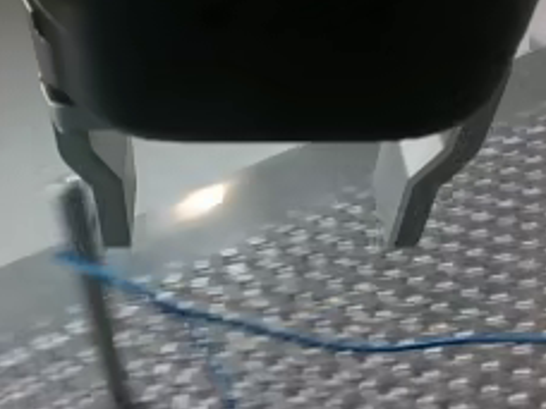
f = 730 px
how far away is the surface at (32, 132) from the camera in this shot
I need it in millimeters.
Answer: ~1511 millimeters
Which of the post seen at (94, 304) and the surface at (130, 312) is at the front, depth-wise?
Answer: the post seen at (94, 304)
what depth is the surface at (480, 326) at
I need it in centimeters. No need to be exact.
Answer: ~39 centimeters
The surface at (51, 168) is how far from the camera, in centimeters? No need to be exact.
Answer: ~144 centimeters
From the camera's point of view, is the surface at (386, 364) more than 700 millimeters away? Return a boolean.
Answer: false
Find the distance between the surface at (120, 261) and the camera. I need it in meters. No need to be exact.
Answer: ~0.41 meters
